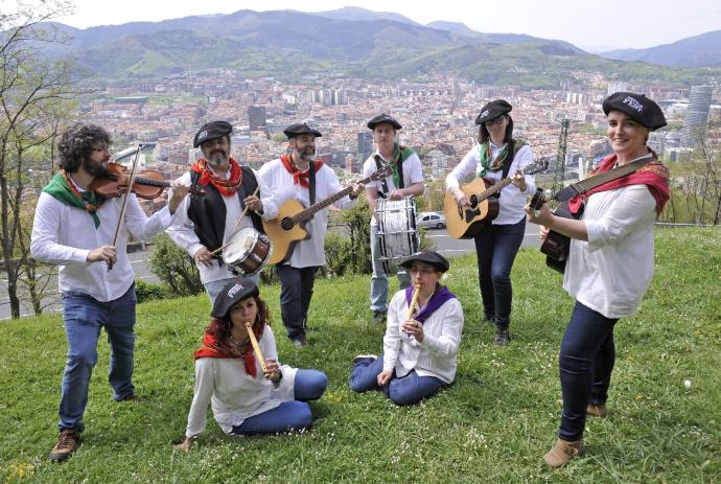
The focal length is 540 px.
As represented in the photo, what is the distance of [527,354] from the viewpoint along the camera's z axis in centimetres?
541

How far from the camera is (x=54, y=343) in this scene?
6910 millimetres

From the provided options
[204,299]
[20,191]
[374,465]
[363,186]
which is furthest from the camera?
[20,191]

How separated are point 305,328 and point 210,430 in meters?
2.27

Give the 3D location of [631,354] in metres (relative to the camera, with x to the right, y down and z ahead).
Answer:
(2.66, 1.11, 5.27)

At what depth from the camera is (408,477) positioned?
143 inches

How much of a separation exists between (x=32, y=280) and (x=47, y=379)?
9.80 metres

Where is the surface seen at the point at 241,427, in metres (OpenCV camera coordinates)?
(-0.94, 1.47, 4.27)

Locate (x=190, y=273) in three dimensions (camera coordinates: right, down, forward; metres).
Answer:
(-5.07, 0.94, 16.06)

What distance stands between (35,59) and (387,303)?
10.9m

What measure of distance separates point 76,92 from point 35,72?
0.94m

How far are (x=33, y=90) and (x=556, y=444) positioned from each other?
44.0 feet

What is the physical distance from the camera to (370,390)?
191 inches

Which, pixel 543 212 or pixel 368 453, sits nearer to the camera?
pixel 543 212

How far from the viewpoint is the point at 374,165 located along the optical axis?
20.1 feet

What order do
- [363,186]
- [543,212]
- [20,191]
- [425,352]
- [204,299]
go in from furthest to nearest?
1. [20,191]
2. [204,299]
3. [363,186]
4. [425,352]
5. [543,212]

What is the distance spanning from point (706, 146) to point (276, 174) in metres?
33.5

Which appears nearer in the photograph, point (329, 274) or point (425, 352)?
point (425, 352)

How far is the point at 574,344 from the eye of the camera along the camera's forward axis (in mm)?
3443

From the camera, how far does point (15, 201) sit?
46.1 ft

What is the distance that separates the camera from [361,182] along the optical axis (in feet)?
19.1

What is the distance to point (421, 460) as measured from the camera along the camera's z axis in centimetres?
376

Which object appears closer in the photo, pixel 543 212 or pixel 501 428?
pixel 543 212
